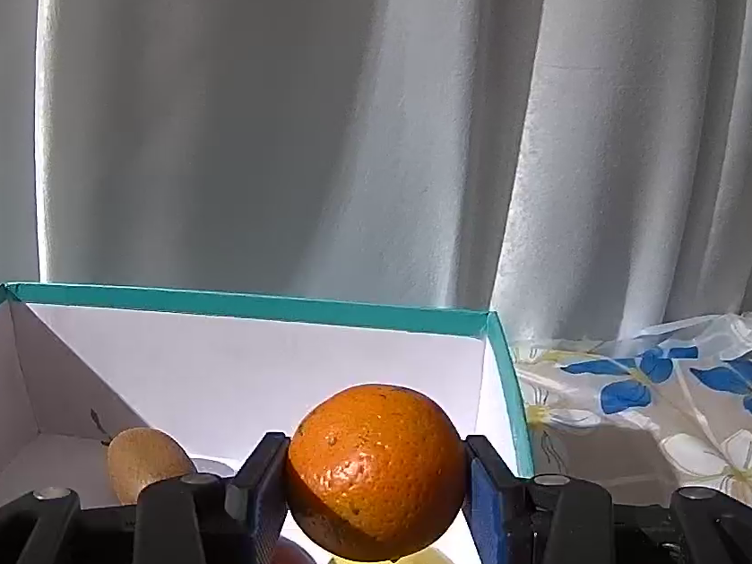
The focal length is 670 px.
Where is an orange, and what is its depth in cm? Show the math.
Location: (375, 473)
Edge pixels: (285, 472), (465, 472)
Size in the image = 465 - 285 = 180 px
True size ~ 3.4 cm
Depth = focal length * true size / size in the image = 670 * 3.4 / 180 = 12.7 cm
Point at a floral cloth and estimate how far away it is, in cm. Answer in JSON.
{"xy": [748, 413], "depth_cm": 43.1}
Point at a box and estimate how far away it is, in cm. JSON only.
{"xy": [6, 401], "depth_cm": 36.2}
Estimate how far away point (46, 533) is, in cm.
7.5
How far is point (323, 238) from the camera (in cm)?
49.0
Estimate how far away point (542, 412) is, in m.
0.436
